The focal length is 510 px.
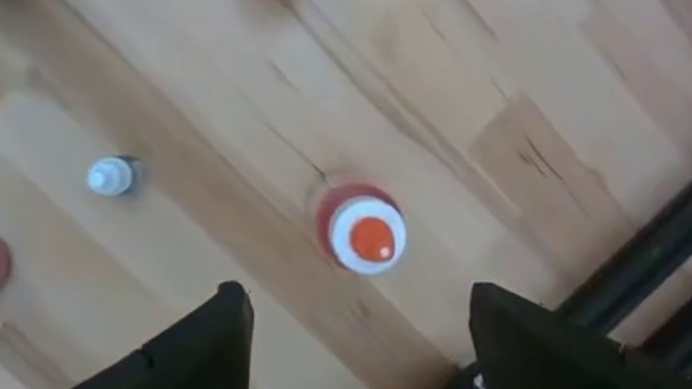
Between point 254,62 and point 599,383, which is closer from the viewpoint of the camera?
point 599,383

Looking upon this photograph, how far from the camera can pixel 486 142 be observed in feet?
0.94

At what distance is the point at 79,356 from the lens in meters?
0.27

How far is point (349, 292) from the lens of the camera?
28.4cm

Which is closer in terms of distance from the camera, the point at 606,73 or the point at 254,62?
the point at 254,62

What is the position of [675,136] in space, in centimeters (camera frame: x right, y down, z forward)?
(18.7, -3.3, 30.1)

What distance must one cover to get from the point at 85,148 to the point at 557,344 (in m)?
0.25

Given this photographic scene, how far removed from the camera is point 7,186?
0.25m

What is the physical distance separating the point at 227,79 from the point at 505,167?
0.16 meters

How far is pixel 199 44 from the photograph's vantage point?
10.21 inches

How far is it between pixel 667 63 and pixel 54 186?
340 mm

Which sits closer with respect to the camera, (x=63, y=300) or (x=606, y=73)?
(x=63, y=300)

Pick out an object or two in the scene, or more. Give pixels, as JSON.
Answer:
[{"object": "orange-top bottle", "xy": [363, 232]}]

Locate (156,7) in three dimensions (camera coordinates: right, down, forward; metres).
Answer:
(-0.096, -0.095, 0.254)

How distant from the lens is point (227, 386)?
82 mm

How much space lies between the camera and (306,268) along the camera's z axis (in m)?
0.28

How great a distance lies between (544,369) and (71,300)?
259mm

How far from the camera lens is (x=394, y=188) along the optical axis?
282 millimetres
